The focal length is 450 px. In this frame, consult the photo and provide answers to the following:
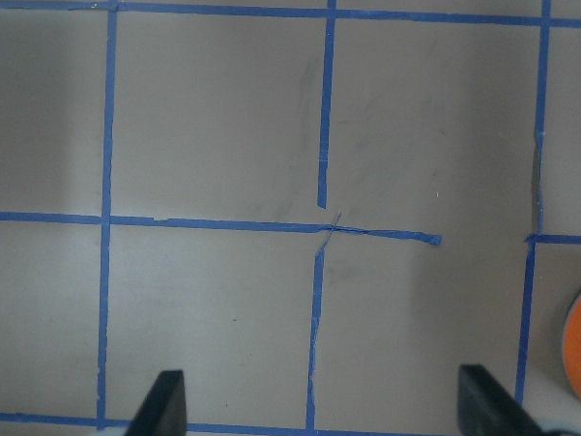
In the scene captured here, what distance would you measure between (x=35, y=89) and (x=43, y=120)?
0.04 meters

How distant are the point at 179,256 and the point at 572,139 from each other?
0.46 metres

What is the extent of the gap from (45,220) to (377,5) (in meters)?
0.44

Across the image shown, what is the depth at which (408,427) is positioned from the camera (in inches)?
20.43

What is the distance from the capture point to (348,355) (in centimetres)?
51.4

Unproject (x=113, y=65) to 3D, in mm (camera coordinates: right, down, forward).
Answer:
(-197, -170, 496)

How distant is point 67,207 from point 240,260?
0.674ft

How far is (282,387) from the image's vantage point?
0.52 meters

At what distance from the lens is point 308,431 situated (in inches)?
20.43

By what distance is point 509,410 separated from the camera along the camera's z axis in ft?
0.38

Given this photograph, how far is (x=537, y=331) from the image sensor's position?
1.679 feet

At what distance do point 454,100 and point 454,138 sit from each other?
0.139ft

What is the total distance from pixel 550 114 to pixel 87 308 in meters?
0.56

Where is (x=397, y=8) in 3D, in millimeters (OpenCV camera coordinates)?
(117, -230, 491)

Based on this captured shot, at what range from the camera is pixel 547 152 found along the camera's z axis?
0.50 metres

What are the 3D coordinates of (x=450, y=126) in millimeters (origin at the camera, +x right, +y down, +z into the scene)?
(178, -102, 499)

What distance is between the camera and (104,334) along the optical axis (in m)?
0.51

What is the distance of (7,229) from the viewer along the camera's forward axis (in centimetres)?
50.7
